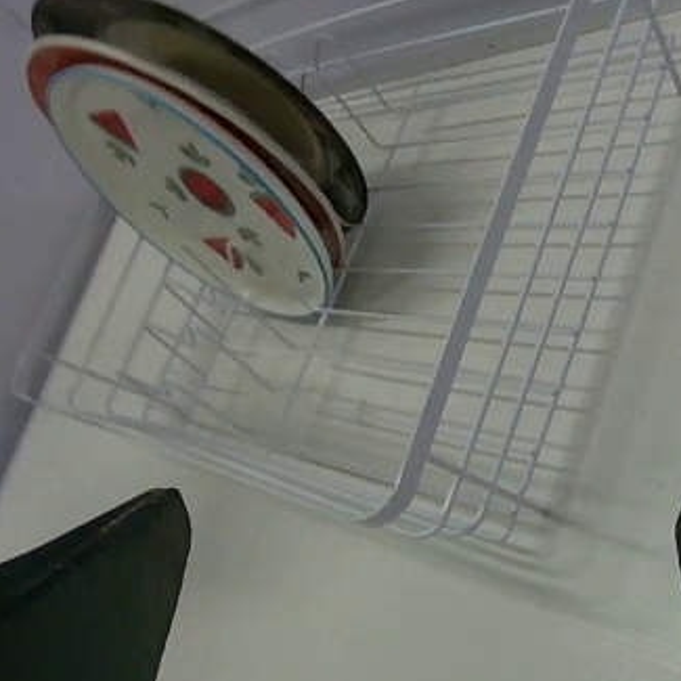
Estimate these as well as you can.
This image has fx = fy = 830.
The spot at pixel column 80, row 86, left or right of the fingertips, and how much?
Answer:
From here, 19.9 centimeters left.
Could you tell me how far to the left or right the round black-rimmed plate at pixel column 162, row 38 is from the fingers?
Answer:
Best guess: 13.7 centimeters left.
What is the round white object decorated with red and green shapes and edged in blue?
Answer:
It is a decorated plate.
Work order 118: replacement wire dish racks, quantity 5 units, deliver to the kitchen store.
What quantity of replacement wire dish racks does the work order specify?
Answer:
5 units
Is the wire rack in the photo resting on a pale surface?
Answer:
Yes, it is.
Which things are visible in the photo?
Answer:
The photo shows several plates standing in a white wire rack on a pale surface, with dark gripper fingers at the edges.
